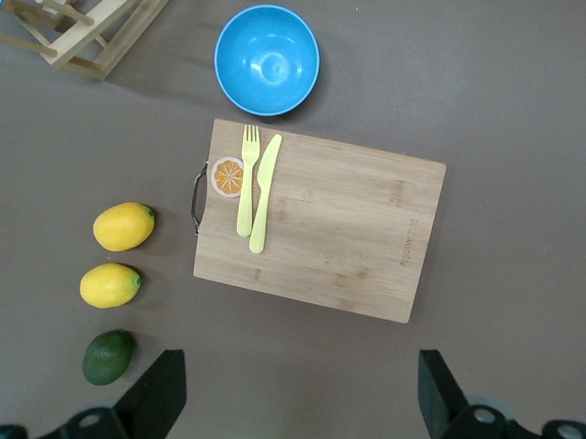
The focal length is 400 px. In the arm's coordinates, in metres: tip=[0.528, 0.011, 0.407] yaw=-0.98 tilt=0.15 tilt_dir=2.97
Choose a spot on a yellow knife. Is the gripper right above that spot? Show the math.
Yellow knife: pixel (266, 167)
Where the gripper would land: (349, 198)
Gap right in the picture: about -0.114 m
Gap up in the picture: about 0.044 m
Picture right, in the arm's axes = (cos(yaw), sin(yaw)) = (cos(-0.98), sin(-0.98)) = (0.557, -0.830)
Picture up, in the arm's axes = (-sin(yaw), cos(yaw)) = (0.830, 0.557)
Move = gap right * picture right + gap up * picture up = -0.114 * (0.557, -0.830) + 0.044 * (0.830, 0.557) = (-0.027, 0.119) m
Target = tip + move = (0.528, 0.011) + (-0.027, 0.119) = (0.501, 0.130) m
Length of the move = sqrt((-0.027)^2 + 0.119^2) = 0.122 m
Lined up (within 0.02 m)? 0.122 >= 0.02, so no
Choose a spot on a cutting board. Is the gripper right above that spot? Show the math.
Cutting board: pixel (352, 208)
Where the gripper would land: (349, 198)
Gap right in the picture: about 0.004 m
Gap up in the picture: about -0.015 m
Picture right, in the arm's axes = (cos(yaw), sin(yaw)) = (cos(-0.98), sin(-0.98)) = (0.557, -0.830)
Picture up, in the arm's axes = (-sin(yaw), cos(yaw)) = (0.830, 0.557)
Move = gap right * picture right + gap up * picture up = 0.004 * (0.557, -0.830) + (-0.015) * (0.830, 0.557) = (-0.010, -0.012) m
Target = tip + move = (0.528, 0.011) + (-0.010, -0.012) = (0.518, -0.001) m
Length of the move = sqrt((-0.010)^2 + (-0.012)^2) = 0.016 m
Lined up (within 0.02 m)? 0.016 < 0.02, so yes
